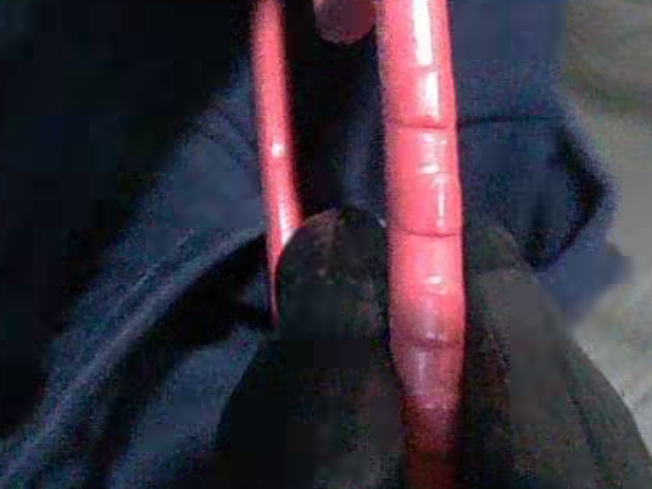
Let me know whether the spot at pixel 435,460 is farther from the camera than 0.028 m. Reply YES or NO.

YES

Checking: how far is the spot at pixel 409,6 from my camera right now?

0.063 m

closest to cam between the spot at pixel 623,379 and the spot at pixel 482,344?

the spot at pixel 482,344

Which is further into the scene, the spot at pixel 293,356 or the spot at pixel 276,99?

the spot at pixel 276,99

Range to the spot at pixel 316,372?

0.063 m

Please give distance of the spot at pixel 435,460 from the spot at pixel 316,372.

0.014 m

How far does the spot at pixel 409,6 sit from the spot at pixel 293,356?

0.034 m

